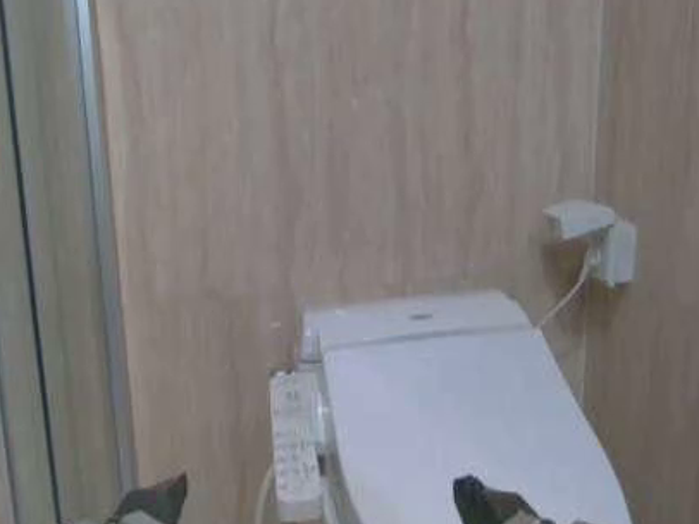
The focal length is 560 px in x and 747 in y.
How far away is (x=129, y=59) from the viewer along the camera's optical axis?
114.3 cm

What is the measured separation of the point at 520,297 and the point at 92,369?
0.962m

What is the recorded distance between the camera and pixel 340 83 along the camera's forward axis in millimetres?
1204

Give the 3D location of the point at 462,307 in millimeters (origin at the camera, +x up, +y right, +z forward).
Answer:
(-67, 212, 1079)

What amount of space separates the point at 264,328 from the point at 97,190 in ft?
1.352

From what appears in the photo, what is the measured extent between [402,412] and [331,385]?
0.387 feet

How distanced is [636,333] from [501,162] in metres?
0.386

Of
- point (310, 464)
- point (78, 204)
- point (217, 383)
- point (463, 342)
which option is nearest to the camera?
point (310, 464)

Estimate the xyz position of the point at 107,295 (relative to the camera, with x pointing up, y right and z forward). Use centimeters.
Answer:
(-5.3, -50.9, 113.6)

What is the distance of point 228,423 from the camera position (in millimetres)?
1232

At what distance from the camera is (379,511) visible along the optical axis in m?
0.722

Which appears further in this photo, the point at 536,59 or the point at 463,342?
the point at 536,59

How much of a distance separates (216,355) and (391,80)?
0.587 meters

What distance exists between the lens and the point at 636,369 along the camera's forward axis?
120.7 centimetres

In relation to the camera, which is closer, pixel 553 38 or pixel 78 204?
pixel 78 204

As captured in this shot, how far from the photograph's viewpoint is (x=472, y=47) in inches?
49.00

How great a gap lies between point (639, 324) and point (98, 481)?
45.60 inches

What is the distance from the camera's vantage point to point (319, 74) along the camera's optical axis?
3.923 ft

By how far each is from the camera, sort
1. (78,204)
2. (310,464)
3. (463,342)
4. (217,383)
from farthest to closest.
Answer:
1. (217,383)
2. (78,204)
3. (463,342)
4. (310,464)

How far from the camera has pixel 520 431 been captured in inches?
32.48

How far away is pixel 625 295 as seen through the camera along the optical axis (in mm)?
1228

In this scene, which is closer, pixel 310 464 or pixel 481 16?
pixel 310 464

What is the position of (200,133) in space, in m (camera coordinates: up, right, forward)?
(0.200, -0.313, 1.168)
